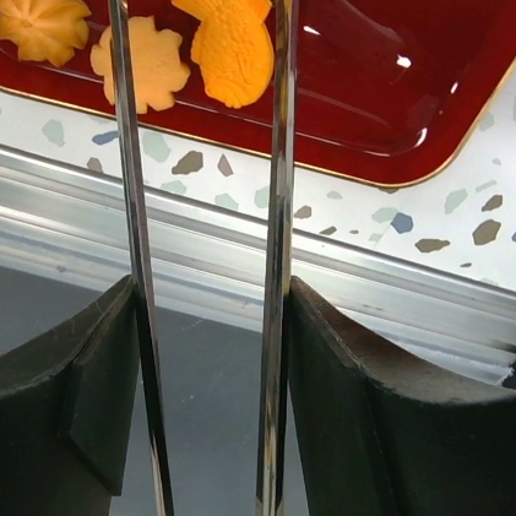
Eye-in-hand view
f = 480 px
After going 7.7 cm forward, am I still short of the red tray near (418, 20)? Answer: yes
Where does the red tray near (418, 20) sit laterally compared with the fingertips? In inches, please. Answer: right: 3.5 in
